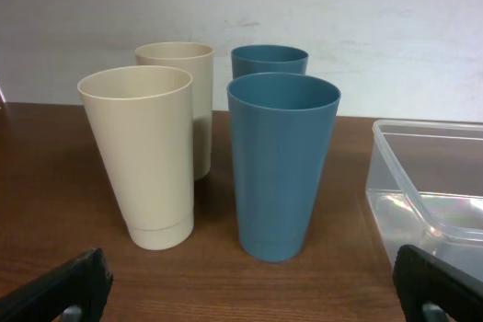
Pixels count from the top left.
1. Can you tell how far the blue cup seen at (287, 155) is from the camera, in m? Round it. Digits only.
0.22
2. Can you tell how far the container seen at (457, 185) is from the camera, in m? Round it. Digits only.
0.38
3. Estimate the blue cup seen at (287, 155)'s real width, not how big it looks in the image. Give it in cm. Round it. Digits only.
7
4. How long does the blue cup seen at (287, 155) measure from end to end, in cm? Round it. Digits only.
18
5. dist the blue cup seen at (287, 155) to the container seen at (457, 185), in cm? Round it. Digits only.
29
